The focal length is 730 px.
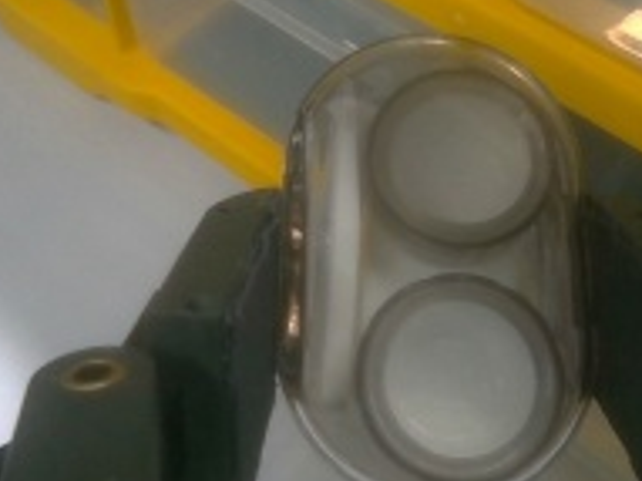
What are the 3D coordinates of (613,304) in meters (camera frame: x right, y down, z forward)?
(0.033, 0.007, 0.081)

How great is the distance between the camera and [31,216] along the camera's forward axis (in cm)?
24.4

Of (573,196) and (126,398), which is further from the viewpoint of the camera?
(573,196)

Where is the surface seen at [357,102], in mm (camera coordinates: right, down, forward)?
(5, -17, 87)

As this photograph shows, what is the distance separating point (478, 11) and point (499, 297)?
2.78 inches

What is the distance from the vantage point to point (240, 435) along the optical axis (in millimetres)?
72

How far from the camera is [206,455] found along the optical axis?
0.071 m

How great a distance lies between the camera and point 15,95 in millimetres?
269

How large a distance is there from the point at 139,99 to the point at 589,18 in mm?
164

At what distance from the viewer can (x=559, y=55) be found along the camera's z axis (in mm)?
127

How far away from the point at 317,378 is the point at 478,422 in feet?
0.060

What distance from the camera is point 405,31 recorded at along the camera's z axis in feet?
0.483

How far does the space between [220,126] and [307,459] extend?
106 millimetres

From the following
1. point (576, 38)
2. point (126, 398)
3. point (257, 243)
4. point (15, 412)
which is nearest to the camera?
point (126, 398)

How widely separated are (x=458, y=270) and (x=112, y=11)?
0.188 metres

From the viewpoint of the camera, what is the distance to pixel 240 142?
0.233 m

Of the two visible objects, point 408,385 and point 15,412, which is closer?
point 408,385

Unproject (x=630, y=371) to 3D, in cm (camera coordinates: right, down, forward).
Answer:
(3.3, 1.4, 7.8)

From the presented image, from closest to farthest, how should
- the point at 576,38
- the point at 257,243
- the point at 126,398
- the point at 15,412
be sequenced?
the point at 126,398, the point at 257,243, the point at 576,38, the point at 15,412

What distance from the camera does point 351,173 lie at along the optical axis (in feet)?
0.281

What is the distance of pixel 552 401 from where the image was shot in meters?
0.080

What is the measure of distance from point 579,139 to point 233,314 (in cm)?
8.9
